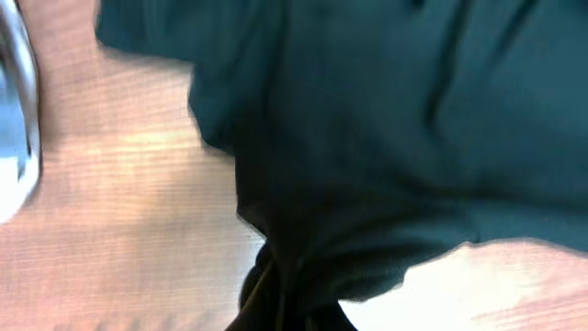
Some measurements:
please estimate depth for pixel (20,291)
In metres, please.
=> 0.25
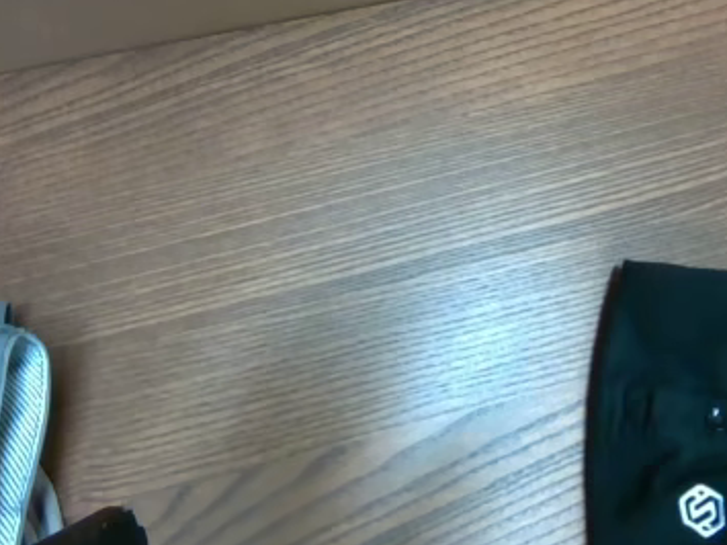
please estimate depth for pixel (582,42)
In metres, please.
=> 0.41
